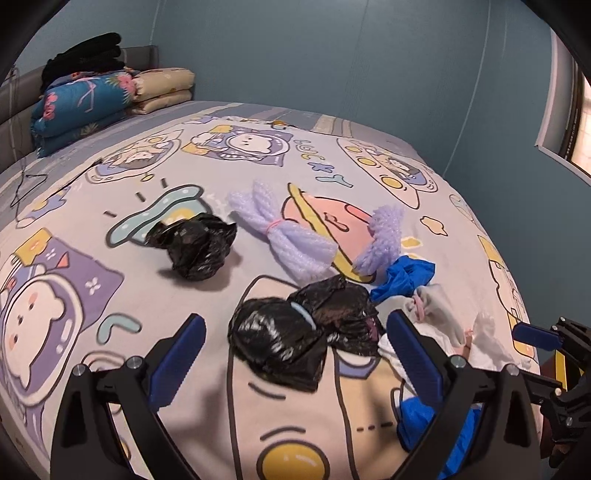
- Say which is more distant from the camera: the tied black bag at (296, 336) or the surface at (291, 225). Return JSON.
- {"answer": "surface at (291, 225)"}
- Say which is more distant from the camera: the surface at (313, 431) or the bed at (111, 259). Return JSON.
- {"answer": "bed at (111, 259)"}
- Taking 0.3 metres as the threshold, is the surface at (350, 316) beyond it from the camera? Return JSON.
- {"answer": false}
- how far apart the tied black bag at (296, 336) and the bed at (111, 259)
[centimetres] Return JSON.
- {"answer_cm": 22.1}
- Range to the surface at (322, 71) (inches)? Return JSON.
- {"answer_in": 45.3}
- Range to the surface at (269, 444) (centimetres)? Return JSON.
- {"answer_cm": 10.6}
